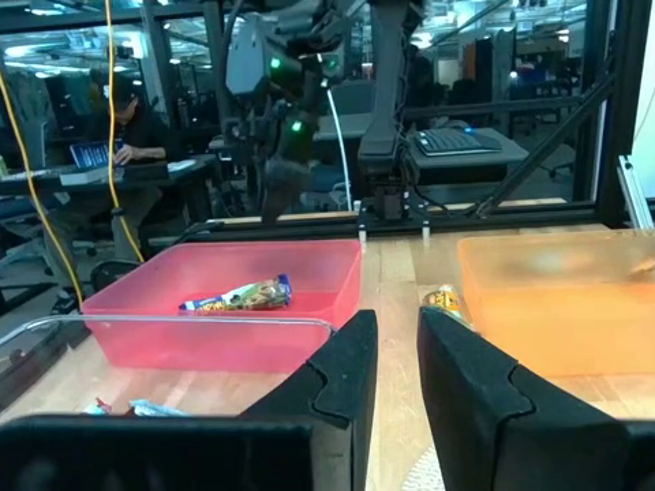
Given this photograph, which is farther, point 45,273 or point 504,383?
point 45,273

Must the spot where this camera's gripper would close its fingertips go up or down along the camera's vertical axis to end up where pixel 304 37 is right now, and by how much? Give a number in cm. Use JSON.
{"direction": "up", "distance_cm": 26.1}

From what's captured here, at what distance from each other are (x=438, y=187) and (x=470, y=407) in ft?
3.44

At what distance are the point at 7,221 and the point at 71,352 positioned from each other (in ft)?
7.42

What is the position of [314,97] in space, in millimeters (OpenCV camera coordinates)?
(-14, -175, 527)

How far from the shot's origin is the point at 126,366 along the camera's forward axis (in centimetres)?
45.4

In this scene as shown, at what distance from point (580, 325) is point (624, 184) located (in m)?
0.41

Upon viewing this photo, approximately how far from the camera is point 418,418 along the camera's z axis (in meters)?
0.34

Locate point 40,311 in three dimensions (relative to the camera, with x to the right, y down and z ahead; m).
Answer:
(-1.237, 0.287, 1.984)

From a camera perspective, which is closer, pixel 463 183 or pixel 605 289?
pixel 605 289

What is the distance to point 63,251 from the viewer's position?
1.79m

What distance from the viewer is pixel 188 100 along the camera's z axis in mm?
2525

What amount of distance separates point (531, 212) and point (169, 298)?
0.60m

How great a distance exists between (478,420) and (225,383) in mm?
379

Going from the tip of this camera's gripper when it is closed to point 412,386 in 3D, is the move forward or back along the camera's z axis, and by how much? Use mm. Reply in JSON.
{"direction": "forward", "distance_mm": 268}

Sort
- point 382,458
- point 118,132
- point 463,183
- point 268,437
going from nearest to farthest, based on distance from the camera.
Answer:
1. point 268,437
2. point 382,458
3. point 463,183
4. point 118,132

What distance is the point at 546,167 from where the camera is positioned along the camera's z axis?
2.582 ft

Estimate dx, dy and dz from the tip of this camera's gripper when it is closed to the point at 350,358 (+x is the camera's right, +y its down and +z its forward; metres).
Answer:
(-0.014, -0.001, -0.033)

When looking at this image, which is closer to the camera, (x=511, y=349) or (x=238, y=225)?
(x=511, y=349)

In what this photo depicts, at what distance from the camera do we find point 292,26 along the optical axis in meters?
0.51

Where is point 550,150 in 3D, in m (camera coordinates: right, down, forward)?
(0.365, -0.155, 0.697)

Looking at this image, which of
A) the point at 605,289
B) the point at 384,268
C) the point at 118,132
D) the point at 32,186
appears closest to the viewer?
the point at 605,289

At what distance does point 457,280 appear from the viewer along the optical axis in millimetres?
564

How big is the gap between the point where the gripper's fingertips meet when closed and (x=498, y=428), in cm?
5.2

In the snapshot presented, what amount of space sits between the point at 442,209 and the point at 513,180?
13.4cm

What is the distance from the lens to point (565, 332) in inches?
13.60

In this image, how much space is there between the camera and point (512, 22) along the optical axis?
2.80m
